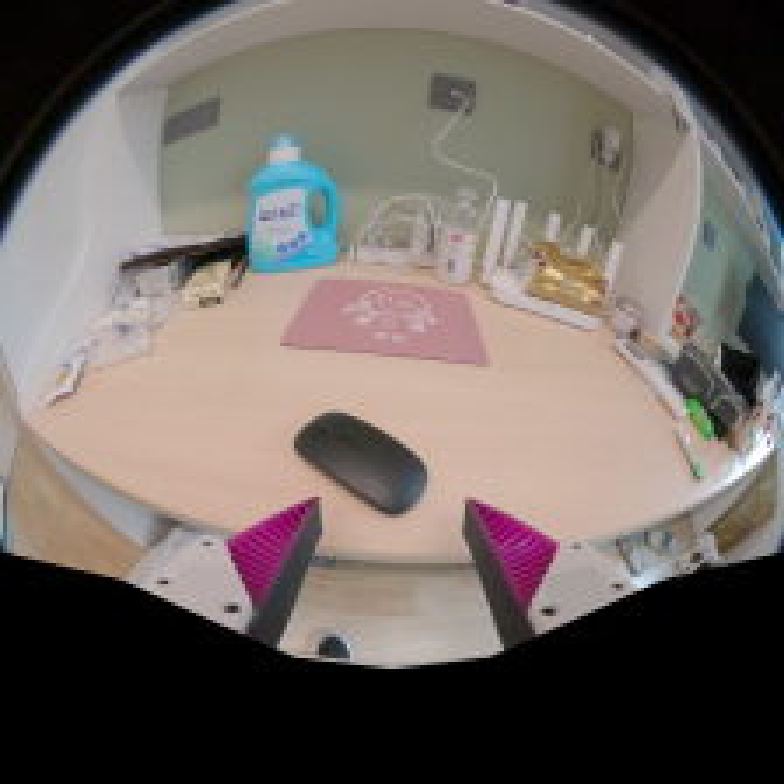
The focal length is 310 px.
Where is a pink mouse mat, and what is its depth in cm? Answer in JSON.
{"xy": [386, 323], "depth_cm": 41.0}
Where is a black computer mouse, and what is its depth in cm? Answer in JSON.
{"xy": [358, 460], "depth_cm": 22.5}
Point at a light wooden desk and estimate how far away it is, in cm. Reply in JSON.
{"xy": [211, 421], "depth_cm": 25.9}
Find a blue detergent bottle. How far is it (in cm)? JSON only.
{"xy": [295, 208], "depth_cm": 45.2}
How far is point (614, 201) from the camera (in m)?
0.470
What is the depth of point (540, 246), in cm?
44.5
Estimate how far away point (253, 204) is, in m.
0.430
